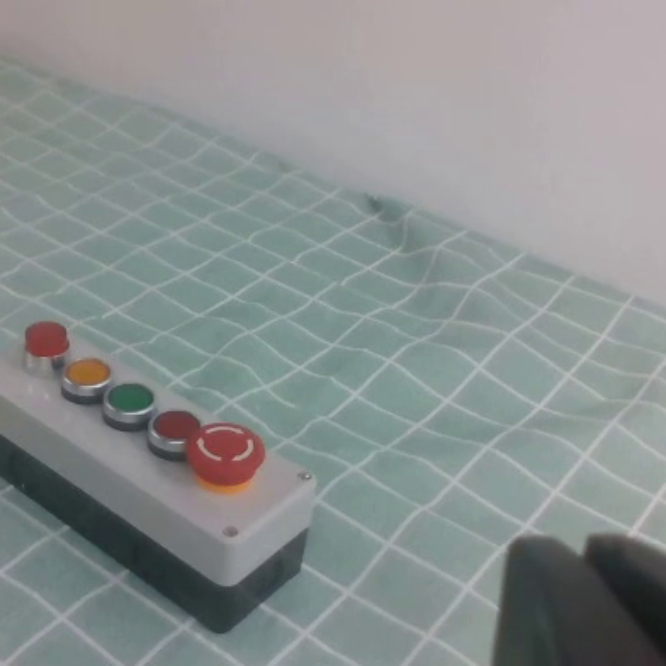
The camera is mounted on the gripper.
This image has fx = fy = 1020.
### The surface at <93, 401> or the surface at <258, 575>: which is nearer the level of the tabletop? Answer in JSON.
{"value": "surface at <258, 575>"}

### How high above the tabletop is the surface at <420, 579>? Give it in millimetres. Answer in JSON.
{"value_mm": 0}

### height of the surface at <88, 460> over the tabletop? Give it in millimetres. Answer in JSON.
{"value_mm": 58}

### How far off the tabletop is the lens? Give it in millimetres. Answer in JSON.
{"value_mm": 398}

